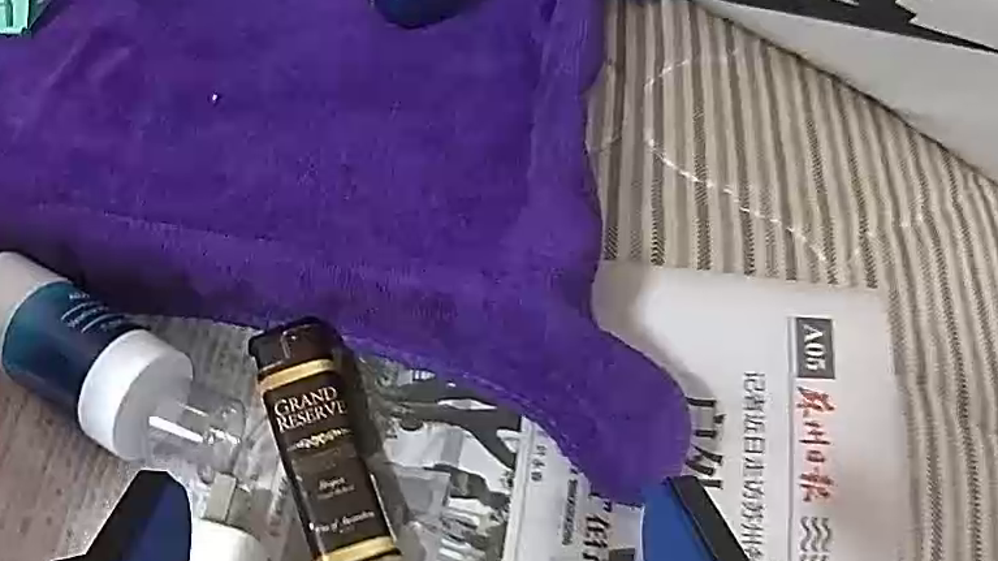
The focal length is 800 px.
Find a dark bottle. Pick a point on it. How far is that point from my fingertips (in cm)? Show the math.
Where the fingertips would meet: at (425, 499), depth ≈ 12.9 cm
Dark bottle: at (303, 378), depth ≈ 22.8 cm
Ahead = object depth − fingertip depth = 22.8 − 12.9 = 9.9 cm
Right of the fingertips ≈ -3.4 cm
Down from the fingertips ≈ -0.8 cm
Total distance = √(ahead² + right² + down²) = √(9.9² + (-3.4)² + (-0.8)²) = 10.5 cm
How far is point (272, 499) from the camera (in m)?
0.22
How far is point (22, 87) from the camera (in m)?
0.31
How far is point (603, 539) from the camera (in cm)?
20.9
